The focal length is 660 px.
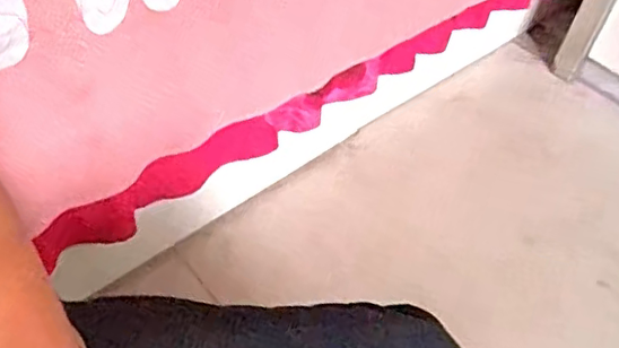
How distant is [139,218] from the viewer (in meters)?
0.74

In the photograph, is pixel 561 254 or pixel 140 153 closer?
pixel 140 153

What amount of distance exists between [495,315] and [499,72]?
0.49m

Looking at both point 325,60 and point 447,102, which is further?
point 447,102

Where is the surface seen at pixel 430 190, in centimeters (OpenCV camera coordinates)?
(18.0, 2.3, 101.0)

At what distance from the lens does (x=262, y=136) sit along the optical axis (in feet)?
2.67

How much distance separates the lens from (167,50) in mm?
623

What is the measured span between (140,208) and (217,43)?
0.679 ft

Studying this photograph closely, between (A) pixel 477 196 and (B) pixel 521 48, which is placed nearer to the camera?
(A) pixel 477 196

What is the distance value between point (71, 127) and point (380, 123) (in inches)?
22.20

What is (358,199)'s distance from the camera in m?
0.99

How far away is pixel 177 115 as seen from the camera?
2.212ft

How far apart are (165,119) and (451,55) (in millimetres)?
577

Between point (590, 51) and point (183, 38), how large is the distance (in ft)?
2.78

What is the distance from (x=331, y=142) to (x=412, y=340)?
617 mm

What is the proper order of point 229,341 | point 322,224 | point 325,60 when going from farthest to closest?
1. point 322,224
2. point 325,60
3. point 229,341

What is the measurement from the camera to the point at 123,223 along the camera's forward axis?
712mm

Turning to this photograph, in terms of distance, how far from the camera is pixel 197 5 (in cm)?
62.1

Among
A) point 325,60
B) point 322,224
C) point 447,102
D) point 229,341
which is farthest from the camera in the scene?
point 447,102

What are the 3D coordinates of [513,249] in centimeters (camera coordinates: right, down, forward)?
(28.6, 10.4, 97.0)

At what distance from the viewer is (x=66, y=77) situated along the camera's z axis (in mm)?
568

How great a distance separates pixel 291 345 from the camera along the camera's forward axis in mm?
373

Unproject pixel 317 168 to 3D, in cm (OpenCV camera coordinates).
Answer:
(1.1, -0.9, 100.8)
